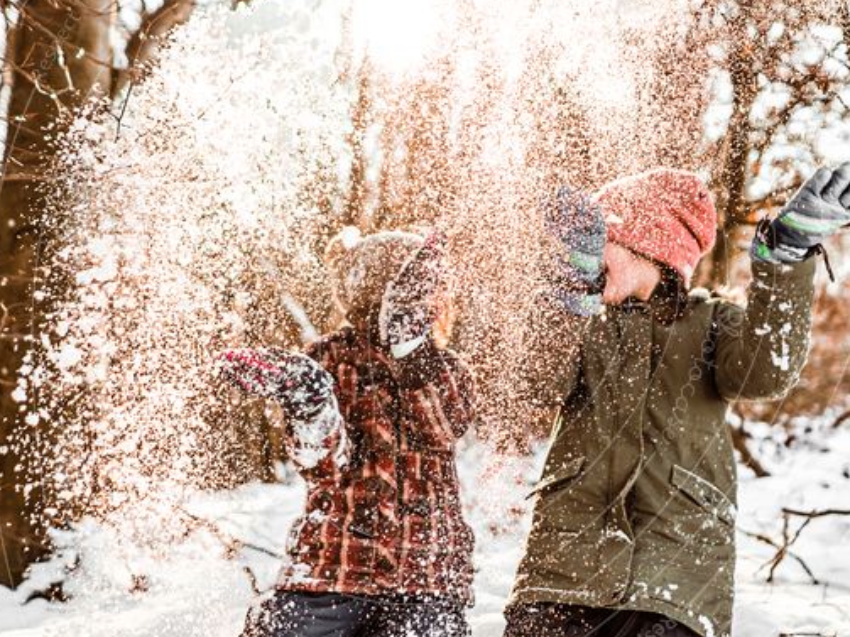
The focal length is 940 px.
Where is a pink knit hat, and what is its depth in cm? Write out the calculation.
Position in the image: (661, 217)
Edge pixels: (602, 188), (713, 244)
Apparent size = sqrt((713 - 602)**2 + (244 - 188)**2) = 124 px
Actual size ~ 21.5 cm
Distance from the camera = focal length * actual size / apparent size = 940 * 21.5 / 124 = 163.0 cm
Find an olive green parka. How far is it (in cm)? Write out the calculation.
Position in the image: (656, 448)
Edge pixels: (588, 604), (754, 262)
Apparent size = sqrt((754 - 588)**2 + (604 - 262)**2) = 380 px
Actual size ~ 63.4 cm
Distance from the camera = focal length * actual size / apparent size = 940 * 63.4 / 380 = 156.8 cm
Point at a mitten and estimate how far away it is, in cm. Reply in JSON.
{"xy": [817, 213], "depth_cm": 134.0}
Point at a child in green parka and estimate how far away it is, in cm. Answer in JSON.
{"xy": [644, 458], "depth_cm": 157.7}
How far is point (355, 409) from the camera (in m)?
1.64
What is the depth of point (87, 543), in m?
1.85
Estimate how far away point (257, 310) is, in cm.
180.9
